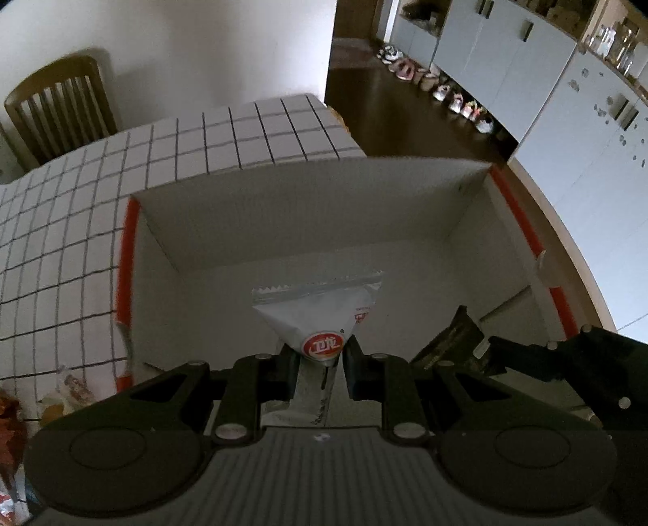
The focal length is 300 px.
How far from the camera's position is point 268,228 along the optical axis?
0.235 m

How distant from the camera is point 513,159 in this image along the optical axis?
151.5cm

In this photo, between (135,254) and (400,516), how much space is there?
0.179 metres

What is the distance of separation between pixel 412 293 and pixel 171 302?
8.24 inches

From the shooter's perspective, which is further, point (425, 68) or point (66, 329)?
point (425, 68)

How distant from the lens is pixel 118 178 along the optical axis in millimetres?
306

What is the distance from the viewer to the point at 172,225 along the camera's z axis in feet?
0.657

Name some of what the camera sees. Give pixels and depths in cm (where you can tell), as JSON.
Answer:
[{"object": "white checked cloth", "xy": [80, 222], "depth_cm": 27.2}, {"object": "white snack packet", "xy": [316, 307], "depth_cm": 12.1}, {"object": "wooden chair", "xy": [60, 104]}, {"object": "white cardboard box", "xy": [324, 209], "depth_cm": 23.2}]

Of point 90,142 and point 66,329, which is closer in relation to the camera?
point 66,329

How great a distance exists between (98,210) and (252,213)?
0.224m

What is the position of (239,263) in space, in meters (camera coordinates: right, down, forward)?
(-0.073, -0.006, 0.267)

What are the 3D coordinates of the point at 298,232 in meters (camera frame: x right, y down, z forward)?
(-0.018, -0.031, 0.248)

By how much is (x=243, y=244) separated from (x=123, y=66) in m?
0.961

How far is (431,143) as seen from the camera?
5.218ft

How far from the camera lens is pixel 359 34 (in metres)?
2.196

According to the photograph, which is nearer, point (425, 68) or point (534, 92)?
point (534, 92)

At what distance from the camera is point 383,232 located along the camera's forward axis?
27.7 cm

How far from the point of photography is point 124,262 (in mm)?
148
